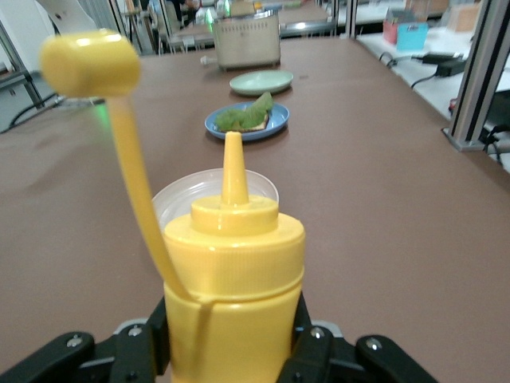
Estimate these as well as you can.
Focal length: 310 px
How long is the toaster in reality?
A: 24.7 cm B: 39.6 cm
A

